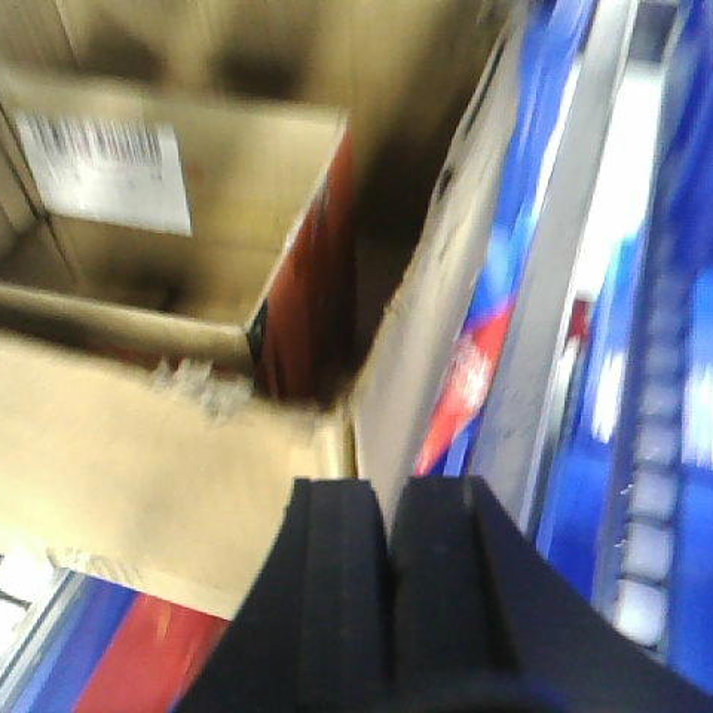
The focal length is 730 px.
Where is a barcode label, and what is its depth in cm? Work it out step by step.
Location: (107, 170)
Endpoints: (26, 159), (185, 181)
Apparent size = √((185 − 26)² + (181 − 159)²) = 161 px
Actual size ≈ 9.8 cm
Distance from the camera = focal length × actual size ÷ apparent size = 730 × 9.8 ÷ 161 = 44.4 cm
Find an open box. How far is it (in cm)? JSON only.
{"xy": [137, 431], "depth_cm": 24.1}
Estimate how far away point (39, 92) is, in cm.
40.6
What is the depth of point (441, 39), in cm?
43.5
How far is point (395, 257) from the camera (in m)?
0.534
